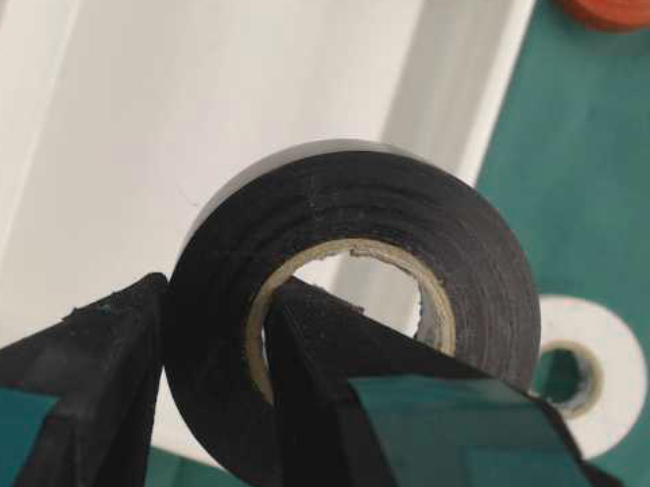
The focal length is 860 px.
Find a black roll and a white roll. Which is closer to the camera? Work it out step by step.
Black roll: pixel (375, 194), depth ≈ 14.2 cm
White roll: pixel (583, 327), depth ≈ 39.1 cm
Comparison: 14.2 < 39.1
Closer: black roll
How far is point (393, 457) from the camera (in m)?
0.09
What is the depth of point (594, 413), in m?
0.39
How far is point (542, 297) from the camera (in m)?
0.40
